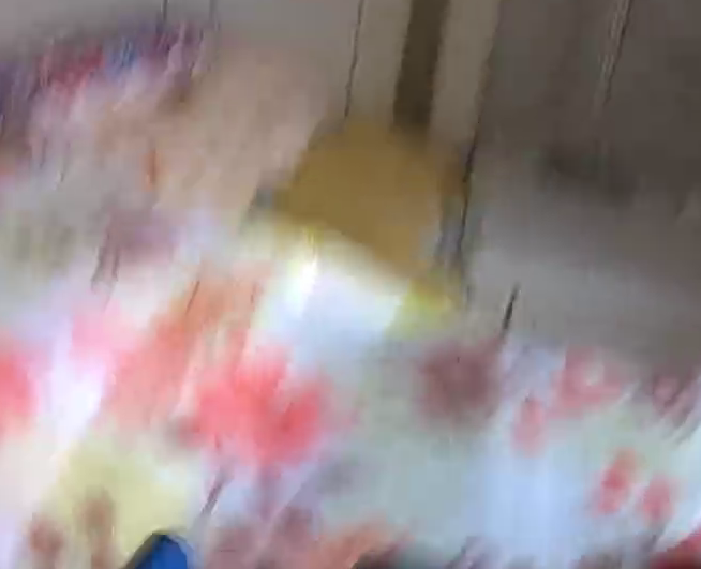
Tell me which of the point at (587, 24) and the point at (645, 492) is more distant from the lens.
The point at (587, 24) lies farther out.

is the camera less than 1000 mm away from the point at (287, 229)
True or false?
true

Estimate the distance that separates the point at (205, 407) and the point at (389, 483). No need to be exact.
It comes to 90 mm.

